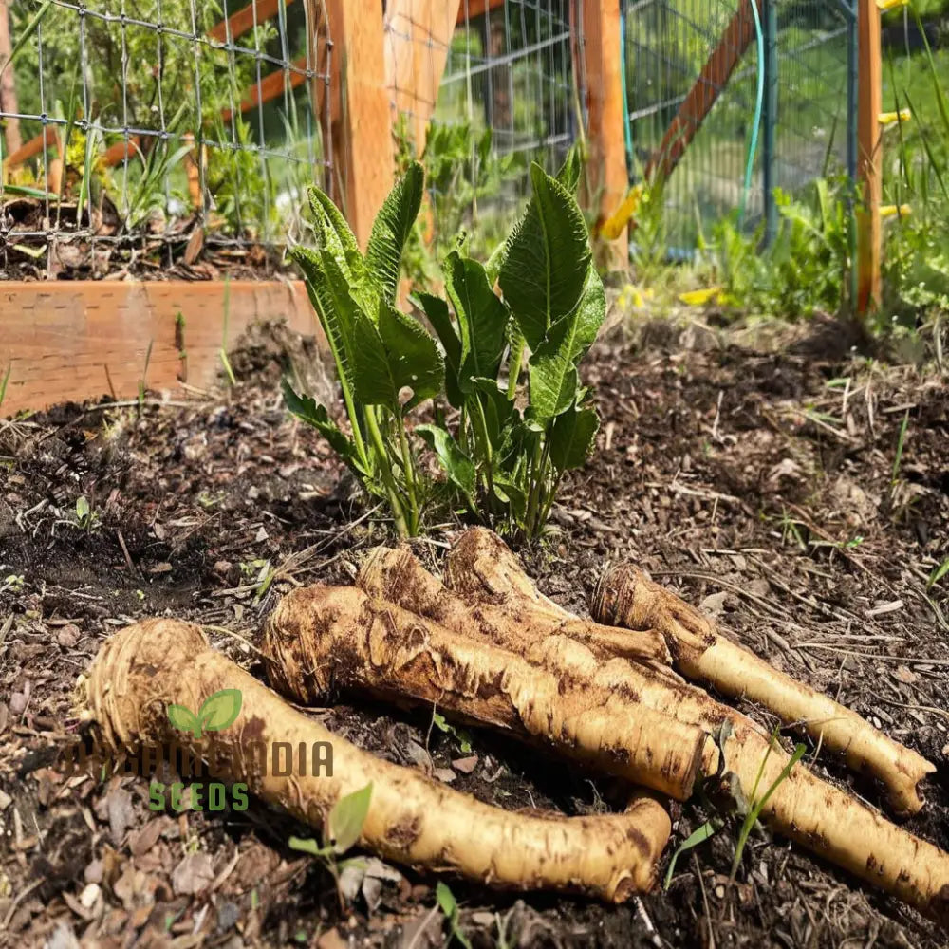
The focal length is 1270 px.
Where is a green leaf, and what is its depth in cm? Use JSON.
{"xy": [545, 259], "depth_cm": 76.4}
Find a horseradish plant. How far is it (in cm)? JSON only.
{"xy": [470, 360], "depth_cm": 81.7}
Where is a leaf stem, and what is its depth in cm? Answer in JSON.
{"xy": [386, 472], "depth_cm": 82.6}
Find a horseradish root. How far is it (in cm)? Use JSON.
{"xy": [396, 790], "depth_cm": 61.1}
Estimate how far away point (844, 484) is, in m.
1.05
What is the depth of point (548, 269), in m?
0.77
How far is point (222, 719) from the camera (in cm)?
63.2
